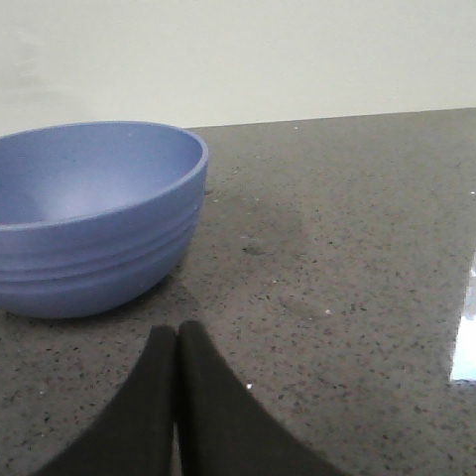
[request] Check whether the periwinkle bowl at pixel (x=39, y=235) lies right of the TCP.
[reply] No.
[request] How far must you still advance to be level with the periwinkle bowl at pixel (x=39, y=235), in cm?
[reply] 7.3 centimeters.
